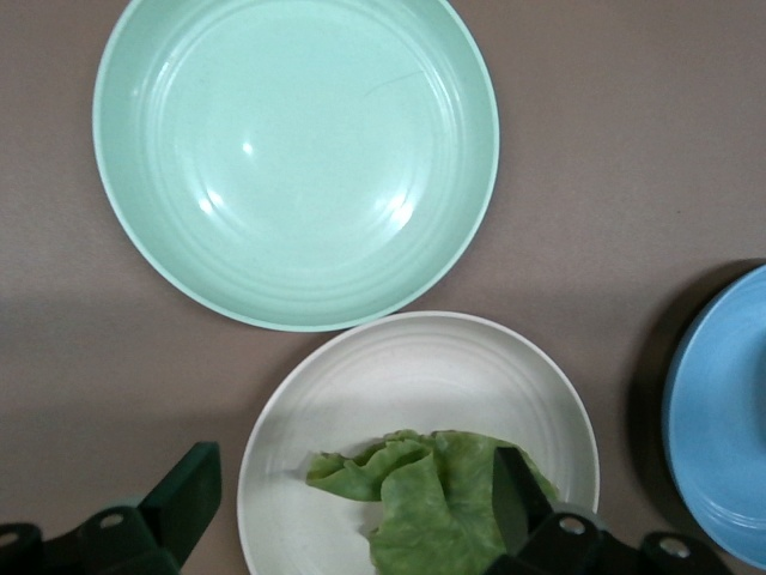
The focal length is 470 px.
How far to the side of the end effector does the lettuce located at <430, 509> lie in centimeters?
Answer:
3.4 right
